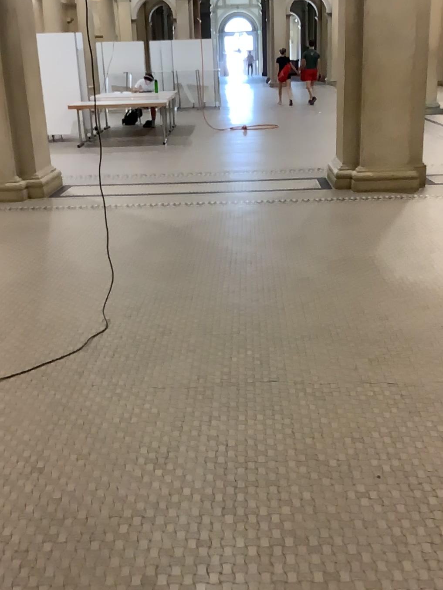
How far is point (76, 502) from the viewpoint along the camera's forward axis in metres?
2.51

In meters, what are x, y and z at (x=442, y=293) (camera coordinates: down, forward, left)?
(-0.01, 4.29, -1.37)

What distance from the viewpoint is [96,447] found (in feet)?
9.35

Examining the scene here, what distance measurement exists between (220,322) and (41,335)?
1015 mm

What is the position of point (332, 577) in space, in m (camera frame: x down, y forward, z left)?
(0.84, 2.11, -0.33)

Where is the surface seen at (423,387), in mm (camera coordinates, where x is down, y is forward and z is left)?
(425, 3198, -922)

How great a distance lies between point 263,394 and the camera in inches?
127

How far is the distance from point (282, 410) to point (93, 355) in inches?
45.0

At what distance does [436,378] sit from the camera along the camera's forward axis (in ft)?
10.8

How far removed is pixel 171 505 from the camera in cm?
247

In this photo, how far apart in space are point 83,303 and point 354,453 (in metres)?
2.25

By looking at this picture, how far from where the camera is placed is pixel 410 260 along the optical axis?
16.0ft

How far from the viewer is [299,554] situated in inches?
86.8

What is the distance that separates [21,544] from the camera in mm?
2311

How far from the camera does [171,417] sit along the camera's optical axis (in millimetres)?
3051
